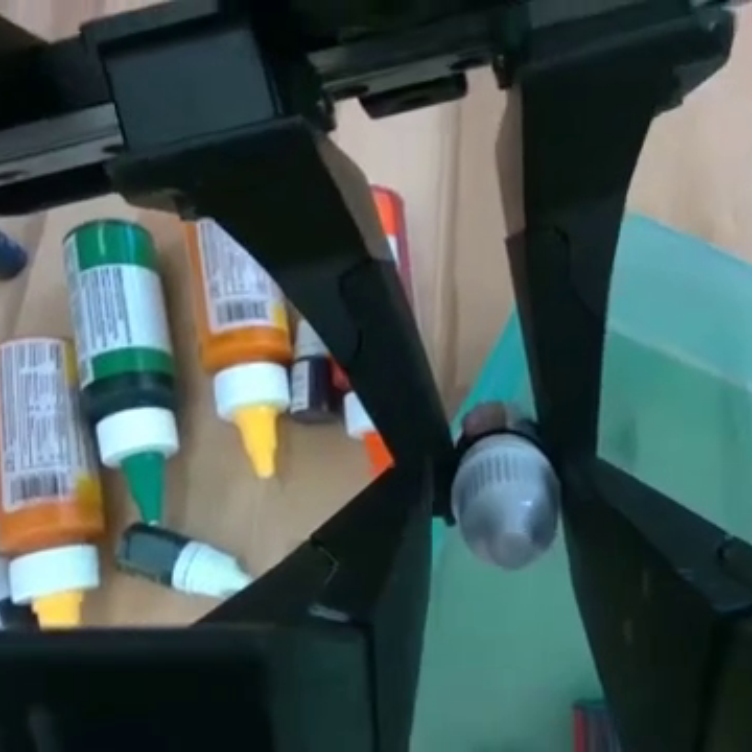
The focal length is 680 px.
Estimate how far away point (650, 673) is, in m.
0.08
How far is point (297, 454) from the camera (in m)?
0.27
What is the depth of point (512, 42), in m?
0.10
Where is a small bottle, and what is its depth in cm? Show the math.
Location: (118, 301)
Edge pixels: (107, 221), (145, 519)
Size in pixels = √((145 - 107)² + (519 - 221)²) = 300 px
Real size ≈ 11.9 cm
Distance from the camera = focal length · real size / size in pixels = 680 · 11.9 / 300 = 27.0 cm
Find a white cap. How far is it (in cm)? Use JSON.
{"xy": [141, 429], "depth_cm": 24.8}
